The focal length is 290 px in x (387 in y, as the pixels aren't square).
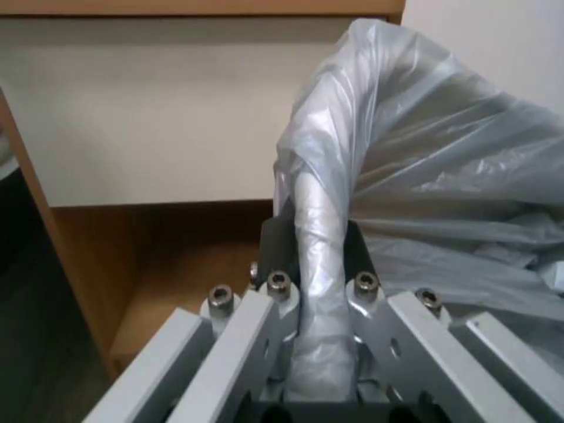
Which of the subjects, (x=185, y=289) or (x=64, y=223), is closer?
(x=64, y=223)

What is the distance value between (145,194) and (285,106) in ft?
0.55

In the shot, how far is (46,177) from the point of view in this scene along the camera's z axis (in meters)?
0.30

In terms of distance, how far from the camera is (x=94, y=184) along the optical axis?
11.99 inches

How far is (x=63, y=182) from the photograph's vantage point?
30.3 centimetres

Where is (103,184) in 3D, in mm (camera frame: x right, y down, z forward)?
(-192, -22, 305)

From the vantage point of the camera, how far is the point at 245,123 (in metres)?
0.29

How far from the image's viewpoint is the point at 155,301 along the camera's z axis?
0.54 metres

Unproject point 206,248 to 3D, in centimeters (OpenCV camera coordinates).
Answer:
(-16.7, 6.1, 63.1)

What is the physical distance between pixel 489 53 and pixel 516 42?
0.05m

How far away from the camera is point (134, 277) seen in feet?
1.81

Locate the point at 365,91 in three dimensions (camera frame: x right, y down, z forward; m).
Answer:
(0.037, -0.040, 0.128)

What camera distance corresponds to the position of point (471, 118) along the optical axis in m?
0.15

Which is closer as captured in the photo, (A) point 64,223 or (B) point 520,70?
(A) point 64,223

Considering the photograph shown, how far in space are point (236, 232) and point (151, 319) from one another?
229mm

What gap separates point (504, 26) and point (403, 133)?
608 mm

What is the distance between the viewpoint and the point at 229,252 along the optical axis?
24.66 inches

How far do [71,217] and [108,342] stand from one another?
181mm

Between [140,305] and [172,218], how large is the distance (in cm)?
20.3

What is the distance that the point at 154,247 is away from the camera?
2.059 ft
